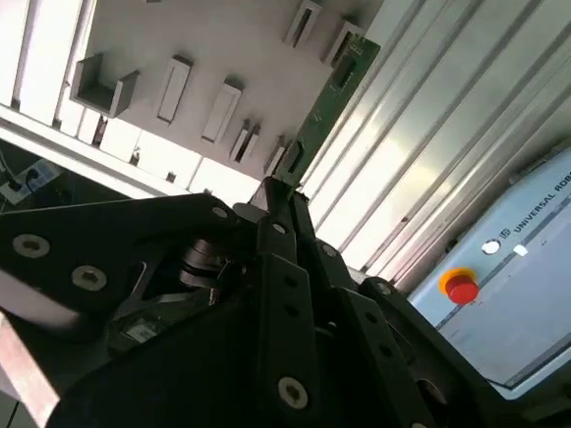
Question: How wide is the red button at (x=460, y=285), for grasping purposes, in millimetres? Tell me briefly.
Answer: To fit around the red button at (x=460, y=285), the fingers should spread 30 mm.

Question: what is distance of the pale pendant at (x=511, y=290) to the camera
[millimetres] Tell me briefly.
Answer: The camera sees the pale pendant at (x=511, y=290) at a depth of 409 mm.

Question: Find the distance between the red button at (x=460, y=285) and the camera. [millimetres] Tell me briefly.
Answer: The red button at (x=460, y=285) lies at roughly 380 mm from the camera.

